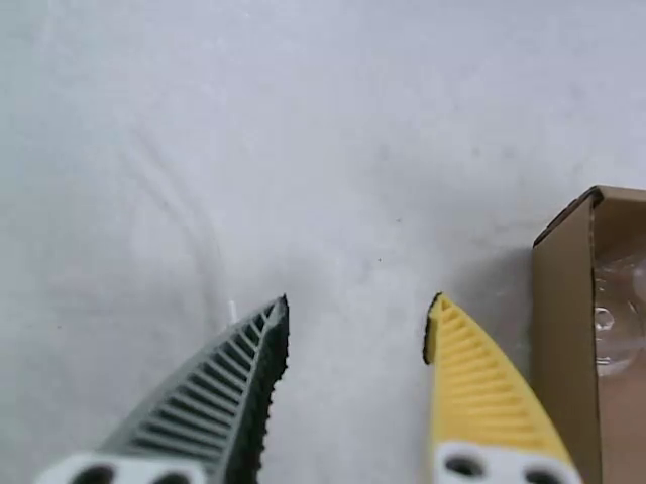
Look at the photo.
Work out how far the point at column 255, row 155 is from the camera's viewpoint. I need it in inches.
Roughly 8.5 in.
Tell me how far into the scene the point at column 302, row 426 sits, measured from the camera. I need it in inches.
Roughly 6.6 in.
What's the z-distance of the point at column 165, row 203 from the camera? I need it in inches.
Roughly 8.1 in.
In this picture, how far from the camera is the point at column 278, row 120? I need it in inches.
Roughly 8.8 in.
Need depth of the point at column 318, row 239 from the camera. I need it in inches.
Roughly 7.8 in.
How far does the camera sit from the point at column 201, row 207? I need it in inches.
Roughly 8.0 in.
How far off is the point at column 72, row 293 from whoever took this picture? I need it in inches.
Roughly 7.4 in.
